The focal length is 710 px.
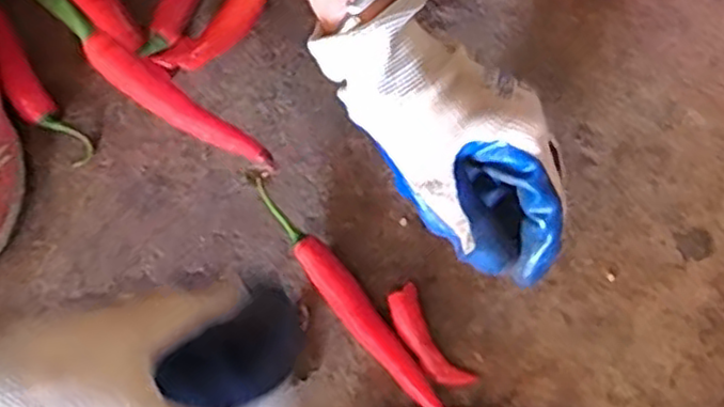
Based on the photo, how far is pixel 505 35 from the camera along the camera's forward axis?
0.43 m

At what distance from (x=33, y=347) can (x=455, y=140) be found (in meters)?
0.17

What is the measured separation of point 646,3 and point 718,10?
45 mm

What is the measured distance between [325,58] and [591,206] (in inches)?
6.99

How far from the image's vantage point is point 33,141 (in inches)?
18.98

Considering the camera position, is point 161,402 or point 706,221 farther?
point 706,221

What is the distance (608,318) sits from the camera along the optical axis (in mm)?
384

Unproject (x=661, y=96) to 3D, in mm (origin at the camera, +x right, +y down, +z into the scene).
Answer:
(181, -63, 401)

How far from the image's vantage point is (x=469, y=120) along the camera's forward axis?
1.018 ft

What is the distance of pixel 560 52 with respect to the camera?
42.0cm

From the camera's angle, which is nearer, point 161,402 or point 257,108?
point 161,402

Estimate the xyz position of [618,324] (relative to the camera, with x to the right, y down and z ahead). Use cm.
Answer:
(14.2, 6.7, 38.2)

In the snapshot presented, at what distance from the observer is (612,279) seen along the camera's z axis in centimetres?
38.7

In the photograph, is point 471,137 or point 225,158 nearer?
point 471,137

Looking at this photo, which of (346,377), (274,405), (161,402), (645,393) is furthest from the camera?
(346,377)

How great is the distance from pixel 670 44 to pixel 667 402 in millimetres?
207

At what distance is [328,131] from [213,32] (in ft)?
0.32

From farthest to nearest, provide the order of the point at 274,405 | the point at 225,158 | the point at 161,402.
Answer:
the point at 225,158 > the point at 274,405 > the point at 161,402

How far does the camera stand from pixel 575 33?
421mm

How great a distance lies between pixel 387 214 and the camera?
1.397 feet

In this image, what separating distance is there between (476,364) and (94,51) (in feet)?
0.90

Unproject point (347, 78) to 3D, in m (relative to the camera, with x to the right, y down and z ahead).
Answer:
(-0.005, -0.058, 0.332)

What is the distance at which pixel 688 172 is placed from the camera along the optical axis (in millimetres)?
389
